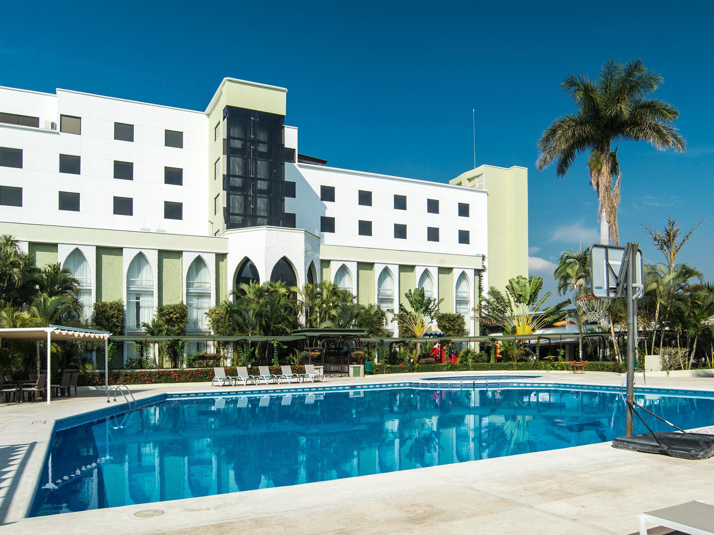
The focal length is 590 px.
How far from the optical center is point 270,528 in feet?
16.0

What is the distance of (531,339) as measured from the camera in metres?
31.4

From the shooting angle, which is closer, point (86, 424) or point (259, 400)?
point (86, 424)

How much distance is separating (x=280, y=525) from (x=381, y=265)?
1261 inches

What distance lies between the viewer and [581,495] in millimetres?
5818

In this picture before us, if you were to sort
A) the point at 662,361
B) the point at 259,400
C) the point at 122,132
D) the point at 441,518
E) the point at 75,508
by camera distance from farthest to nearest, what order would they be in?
the point at 122,132, the point at 662,361, the point at 259,400, the point at 75,508, the point at 441,518

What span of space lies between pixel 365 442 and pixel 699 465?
20.9ft

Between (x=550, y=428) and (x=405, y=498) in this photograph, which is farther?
(x=550, y=428)

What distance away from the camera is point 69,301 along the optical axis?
23.8 meters

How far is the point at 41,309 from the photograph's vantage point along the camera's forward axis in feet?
72.1

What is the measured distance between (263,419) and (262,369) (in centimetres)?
875

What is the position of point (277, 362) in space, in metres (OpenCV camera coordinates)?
(-3.60, 4.33, 26.68)

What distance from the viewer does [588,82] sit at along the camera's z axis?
26760 mm

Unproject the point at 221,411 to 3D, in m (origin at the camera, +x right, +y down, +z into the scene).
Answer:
(-3.91, 4.16, 16.93)

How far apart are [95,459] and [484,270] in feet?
109

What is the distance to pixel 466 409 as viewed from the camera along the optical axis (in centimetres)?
1722

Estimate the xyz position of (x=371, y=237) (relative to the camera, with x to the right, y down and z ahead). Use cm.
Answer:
(99, -200, 3866)

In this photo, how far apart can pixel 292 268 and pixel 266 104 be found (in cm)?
1008

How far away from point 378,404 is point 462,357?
13.9 metres

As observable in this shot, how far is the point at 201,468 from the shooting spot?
31.6ft

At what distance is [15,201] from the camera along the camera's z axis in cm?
3044

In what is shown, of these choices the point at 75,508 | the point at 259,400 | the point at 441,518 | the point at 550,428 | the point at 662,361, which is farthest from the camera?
the point at 662,361

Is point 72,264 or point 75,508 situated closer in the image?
point 75,508
